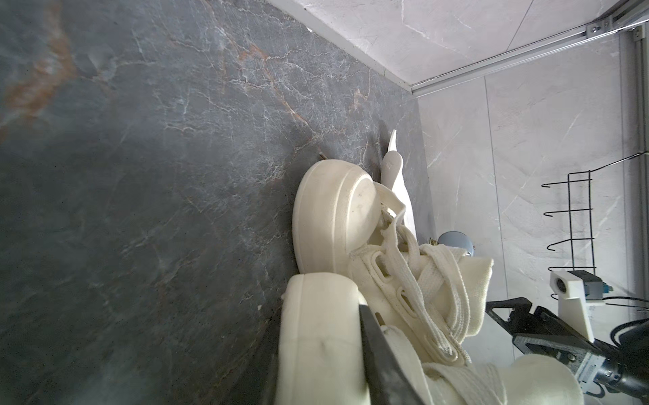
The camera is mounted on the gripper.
How far back from the lens is pixel (67, 145) (cm)? Reply in plain English.
The camera is 7.8 centimeters from pixel (67, 145).
which is deeper pixel (534, 56) or pixel (297, 79)
Reply in plain English.
Pixel (534, 56) lies farther out.
From the camera, how far is pixel (268, 82) (cm)? Reply in plain English.
16.4 centimeters.
Which object, pixel (530, 221) or pixel (405, 63), has more distance to the camera? Reply in plain English.
Pixel (530, 221).
From where this photo was taken, how far away is pixel (155, 27) (cm)? Reply in plain English.
Roughly 10.5 centimeters from the viewpoint.
What's the spatial distance between pixel (405, 63) and pixel (297, 79) (cm)? Reply in plain English.
Best guess: 40.4 centimeters.
